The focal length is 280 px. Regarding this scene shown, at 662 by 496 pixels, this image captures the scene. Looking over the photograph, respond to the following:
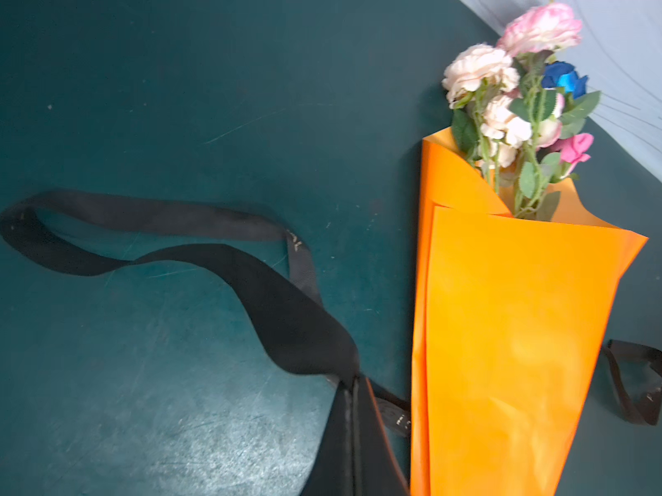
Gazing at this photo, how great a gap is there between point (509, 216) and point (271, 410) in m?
0.283

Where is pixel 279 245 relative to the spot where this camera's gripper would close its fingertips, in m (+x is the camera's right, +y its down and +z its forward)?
(-0.051, -0.051, 0.159)

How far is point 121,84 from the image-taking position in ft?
0.751

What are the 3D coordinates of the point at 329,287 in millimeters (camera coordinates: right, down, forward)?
(-1, 34, 264)

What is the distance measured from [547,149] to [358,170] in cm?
24.4

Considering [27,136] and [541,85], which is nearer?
[27,136]

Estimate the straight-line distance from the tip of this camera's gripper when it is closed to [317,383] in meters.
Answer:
0.174

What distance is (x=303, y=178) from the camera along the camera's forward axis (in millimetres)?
265

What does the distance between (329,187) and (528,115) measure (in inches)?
8.92

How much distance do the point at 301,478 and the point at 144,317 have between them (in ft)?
0.589

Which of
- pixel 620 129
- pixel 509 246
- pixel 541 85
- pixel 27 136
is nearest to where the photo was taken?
pixel 27 136

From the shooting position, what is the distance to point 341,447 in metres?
0.067

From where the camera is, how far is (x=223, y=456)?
0.756 feet

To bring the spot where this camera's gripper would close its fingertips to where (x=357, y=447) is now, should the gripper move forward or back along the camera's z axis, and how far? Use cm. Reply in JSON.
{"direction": "back", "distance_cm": 2.8}

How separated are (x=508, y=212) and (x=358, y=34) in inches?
9.37

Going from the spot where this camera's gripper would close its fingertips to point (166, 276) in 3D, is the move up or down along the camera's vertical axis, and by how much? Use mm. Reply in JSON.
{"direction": "up", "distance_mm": 28}

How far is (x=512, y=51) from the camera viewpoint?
0.276 m

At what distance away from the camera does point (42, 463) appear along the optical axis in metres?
0.201

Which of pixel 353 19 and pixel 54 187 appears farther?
pixel 353 19

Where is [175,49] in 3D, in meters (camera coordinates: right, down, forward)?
(-0.130, -0.157, 0.242)

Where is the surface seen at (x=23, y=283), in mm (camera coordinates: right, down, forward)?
(-206, 22, 205)

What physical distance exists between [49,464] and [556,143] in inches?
21.33

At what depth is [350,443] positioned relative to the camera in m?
0.068

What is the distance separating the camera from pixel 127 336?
21.9cm

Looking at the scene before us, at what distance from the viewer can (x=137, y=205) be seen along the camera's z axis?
226 mm

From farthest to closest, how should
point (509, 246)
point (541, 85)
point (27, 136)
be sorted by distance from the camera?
point (541, 85)
point (509, 246)
point (27, 136)

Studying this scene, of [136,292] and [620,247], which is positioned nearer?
[136,292]
